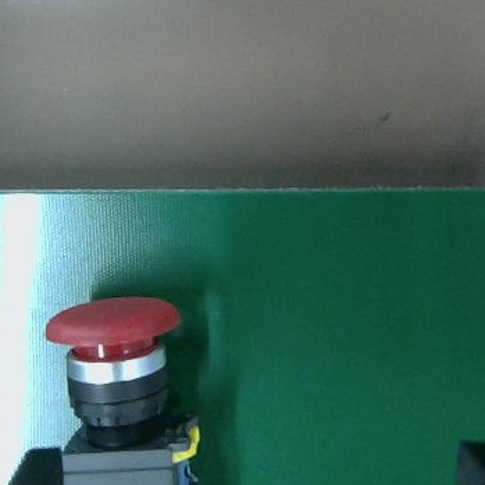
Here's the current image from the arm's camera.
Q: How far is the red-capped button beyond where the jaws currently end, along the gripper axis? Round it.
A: 1 inch
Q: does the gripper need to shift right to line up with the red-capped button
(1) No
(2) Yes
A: 1
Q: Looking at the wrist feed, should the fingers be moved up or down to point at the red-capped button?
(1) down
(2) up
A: 2
